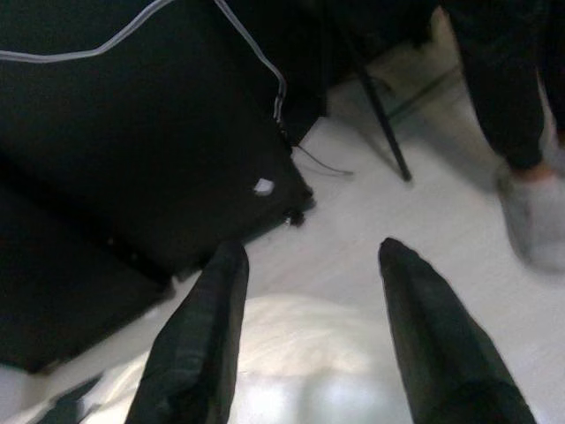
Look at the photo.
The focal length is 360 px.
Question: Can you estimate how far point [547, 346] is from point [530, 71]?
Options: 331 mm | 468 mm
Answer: 468 mm

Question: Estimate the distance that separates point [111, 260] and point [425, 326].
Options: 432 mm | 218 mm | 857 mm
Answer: 857 mm

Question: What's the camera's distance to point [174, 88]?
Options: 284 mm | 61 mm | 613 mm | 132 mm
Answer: 613 mm

